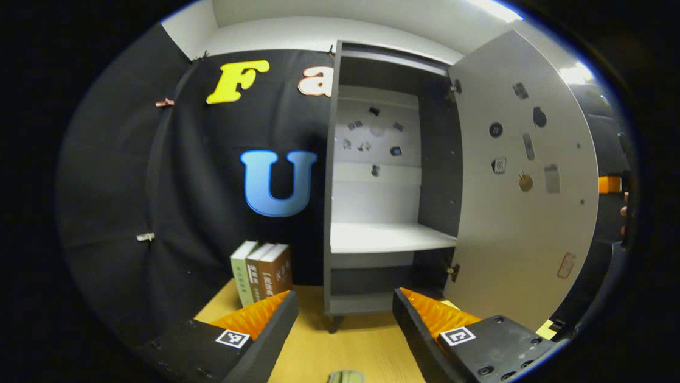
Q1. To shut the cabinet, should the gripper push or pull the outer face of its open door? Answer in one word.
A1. Push

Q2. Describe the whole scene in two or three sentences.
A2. A grey cabinet with its door swung open to the right stands on a light wooden surface, and small dark items dot its back panel and the door. To its left, a few books stand upright in front of a black cloth that has large colourful letters on it. The two orange-tipped jaws of a gripper reach in from the bottom of the view.

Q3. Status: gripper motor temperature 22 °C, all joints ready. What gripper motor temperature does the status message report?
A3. 22 °C

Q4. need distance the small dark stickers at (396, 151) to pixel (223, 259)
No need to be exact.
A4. approx. 0.89 metres

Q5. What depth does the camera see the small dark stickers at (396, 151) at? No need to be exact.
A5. approx. 0.71 metres

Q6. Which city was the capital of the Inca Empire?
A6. Cusco

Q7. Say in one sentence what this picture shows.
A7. A gripper with orange fingertips faces an open grey cabinet on a wooden surface, with books and colourful letters against a black cloth beside it.

